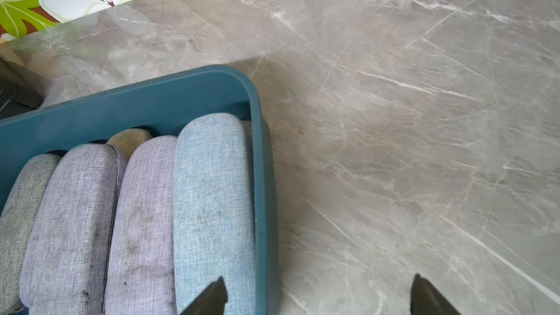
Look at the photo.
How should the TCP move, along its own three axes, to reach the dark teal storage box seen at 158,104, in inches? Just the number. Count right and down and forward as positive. -6.4, -1.0, 7.1
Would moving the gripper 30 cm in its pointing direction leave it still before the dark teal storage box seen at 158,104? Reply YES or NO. NO
